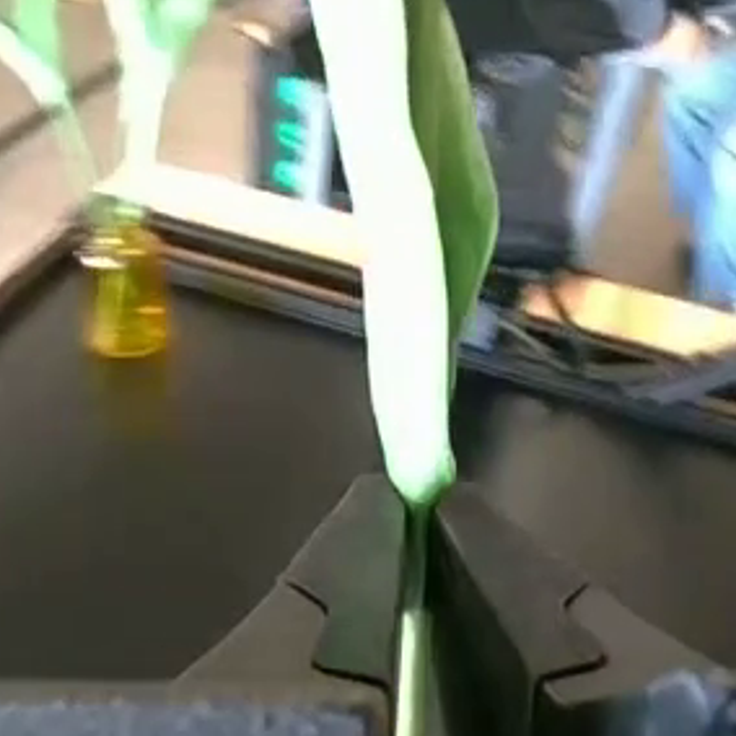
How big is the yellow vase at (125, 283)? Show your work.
True size ≈ 10.7 cm
Edge pixels: (123, 218), (128, 356)
Apparent size = √((128 - 123)² + (356 - 218)²) = 138 px
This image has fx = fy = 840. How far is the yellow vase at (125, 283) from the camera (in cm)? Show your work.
Distance from the camera = focal length · true size / apparent size = 840 · 10.7 / 138 = 65.1 cm
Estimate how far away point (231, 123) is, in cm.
303.1
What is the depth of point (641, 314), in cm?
75.1
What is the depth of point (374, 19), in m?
0.093
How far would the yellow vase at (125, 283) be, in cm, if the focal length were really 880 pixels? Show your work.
Distance from the camera = focal length · true size / apparent size = 880 · 10.7 / 138 = 68.2 cm
